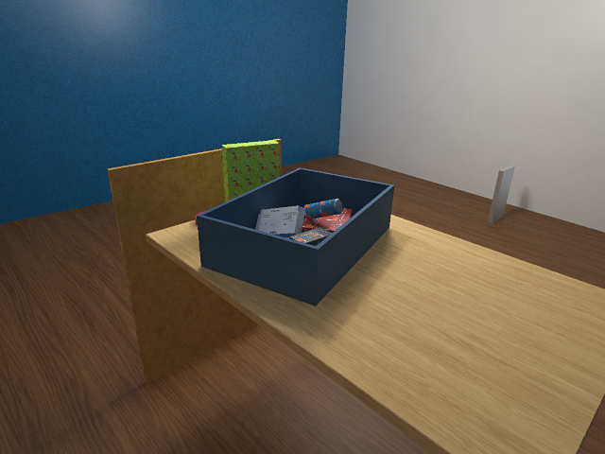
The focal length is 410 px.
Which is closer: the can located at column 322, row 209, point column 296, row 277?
point column 296, row 277
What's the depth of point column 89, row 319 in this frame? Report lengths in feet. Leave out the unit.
7.9
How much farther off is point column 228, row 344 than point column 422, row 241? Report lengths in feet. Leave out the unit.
2.5
